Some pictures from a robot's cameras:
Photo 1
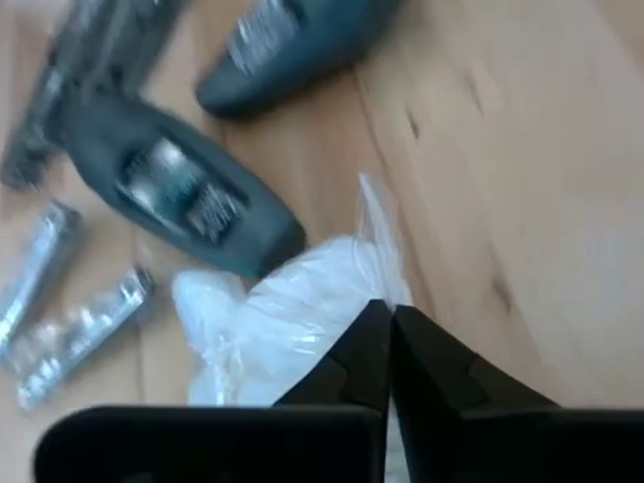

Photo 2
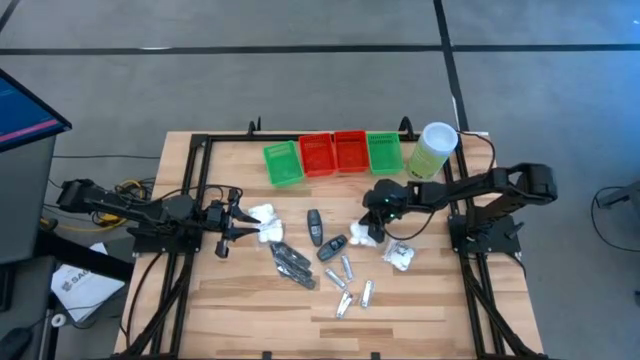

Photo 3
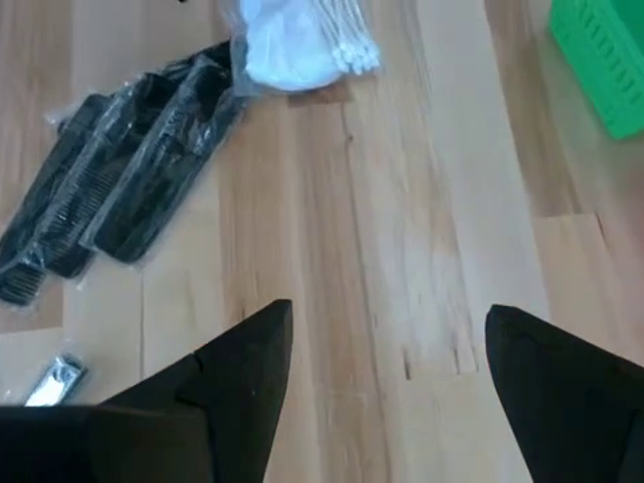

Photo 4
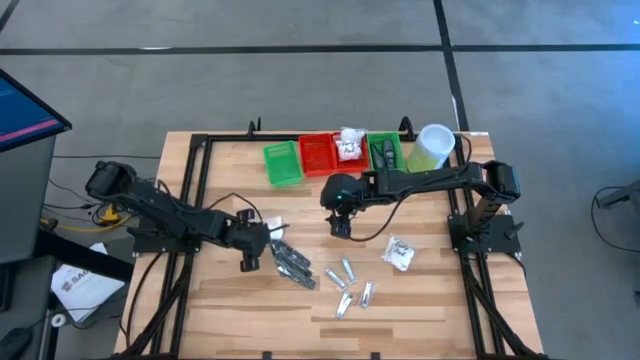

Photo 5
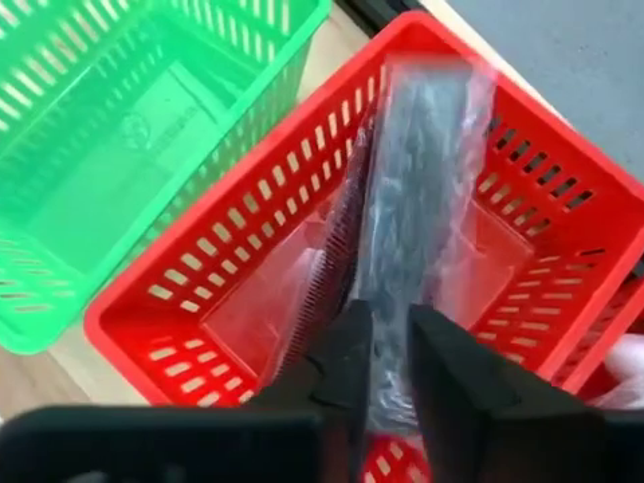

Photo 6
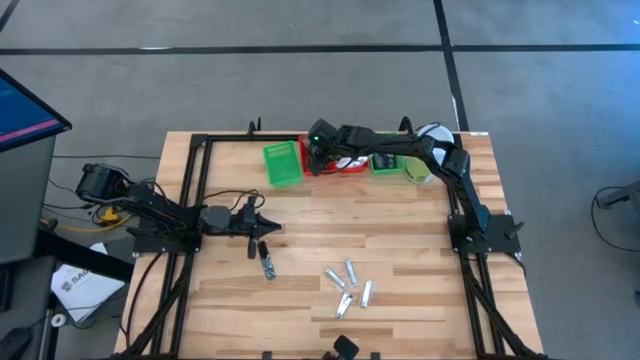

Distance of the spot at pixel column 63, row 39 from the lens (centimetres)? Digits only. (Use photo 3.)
28.4
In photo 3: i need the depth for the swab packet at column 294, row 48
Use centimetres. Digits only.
25.2
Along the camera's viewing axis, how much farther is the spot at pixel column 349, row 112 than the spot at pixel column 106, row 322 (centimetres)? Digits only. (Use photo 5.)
3.0
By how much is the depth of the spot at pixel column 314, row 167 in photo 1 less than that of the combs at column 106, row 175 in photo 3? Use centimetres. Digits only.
6.6
